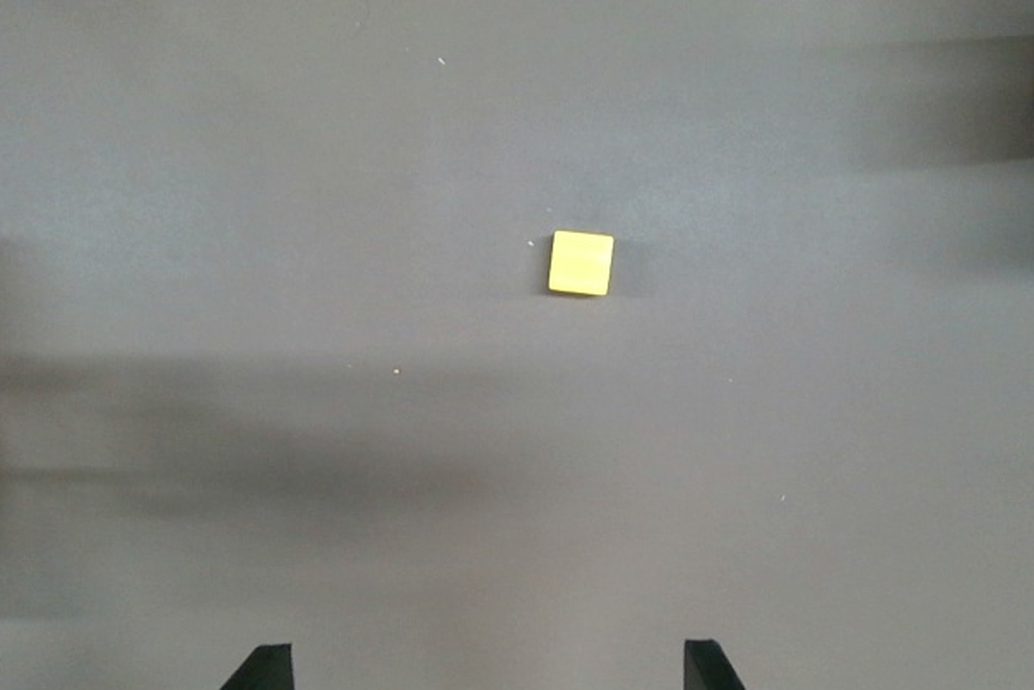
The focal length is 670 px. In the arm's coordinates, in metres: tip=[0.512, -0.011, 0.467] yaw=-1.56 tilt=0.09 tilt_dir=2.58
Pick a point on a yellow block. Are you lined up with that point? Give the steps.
Yellow block: at (581, 257)
Where the gripper would land: (541, 379)
Offset right in the image ≈ 0.036 m
Offset up in the image ≈ 0.111 m
Image right, in the arm's axes = (cos(yaw), sin(yaw)) = (cos(-1.56), sin(-1.56)) = (0.011, -1.000)
Image up, in the arm's axes = (-sin(yaw), cos(yaw)) = (1.000, 0.011)
Move = offset right × image right + offset up × image up = 0.036 × (0.011, -1.000) + 0.111 × (1.000, 0.011) = (0.111, -0.035) m
Goal = tip + move = (0.512, -0.011) + (0.111, -0.035) = (0.623, -0.046) m
Distance to move = √(0.111² + (-0.035)²) = 0.116 m
Lined up (within 0.02 m)? 0.116 ≥ 0.02, so no
